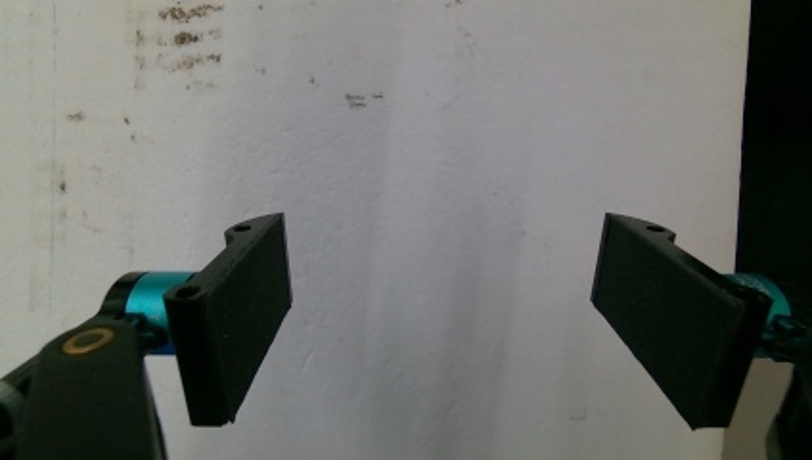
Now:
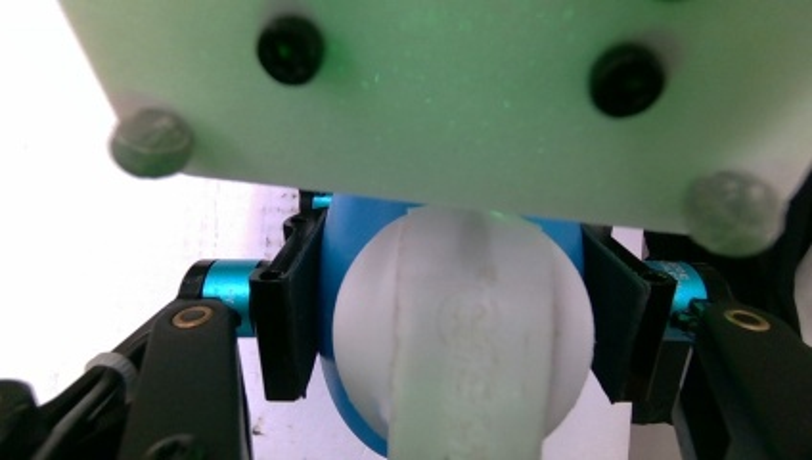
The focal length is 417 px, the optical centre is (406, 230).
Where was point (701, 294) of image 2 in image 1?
on the gripper
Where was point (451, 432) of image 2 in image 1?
out of view
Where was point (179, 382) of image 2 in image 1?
on the gripper
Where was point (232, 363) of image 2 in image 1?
on the gripper
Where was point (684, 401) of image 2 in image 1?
on the gripper
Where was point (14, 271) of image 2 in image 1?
out of view
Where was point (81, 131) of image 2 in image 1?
out of view
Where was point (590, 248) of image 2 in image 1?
on the gripper
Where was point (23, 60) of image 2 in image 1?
out of view
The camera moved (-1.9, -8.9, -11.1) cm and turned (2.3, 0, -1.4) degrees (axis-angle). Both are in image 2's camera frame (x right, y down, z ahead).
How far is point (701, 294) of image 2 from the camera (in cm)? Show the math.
In image 1: it moves with the camera, so can't triangulate
Depth by eye: about 7.9 cm
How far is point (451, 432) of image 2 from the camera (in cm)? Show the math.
In image 1: out of view, so can't triangulate
Depth by eye: about 5.6 cm
